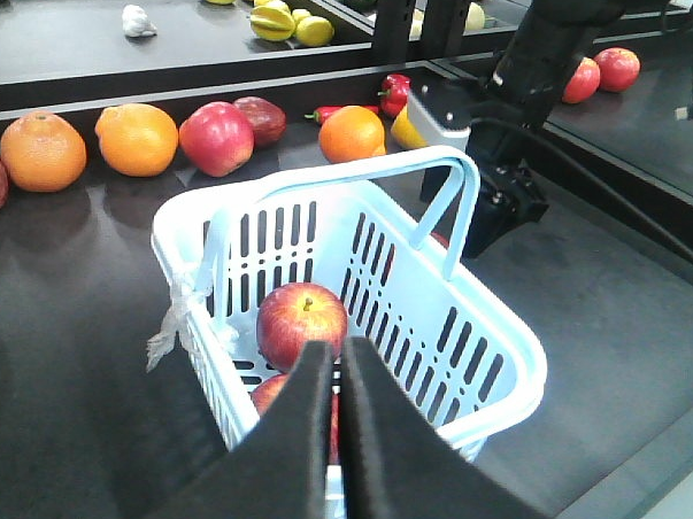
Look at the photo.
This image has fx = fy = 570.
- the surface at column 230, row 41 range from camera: 1.153 m
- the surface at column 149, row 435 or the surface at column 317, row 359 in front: the surface at column 317, row 359
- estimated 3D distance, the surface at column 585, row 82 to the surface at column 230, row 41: 0.713 m
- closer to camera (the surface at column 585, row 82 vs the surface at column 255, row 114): the surface at column 255, row 114
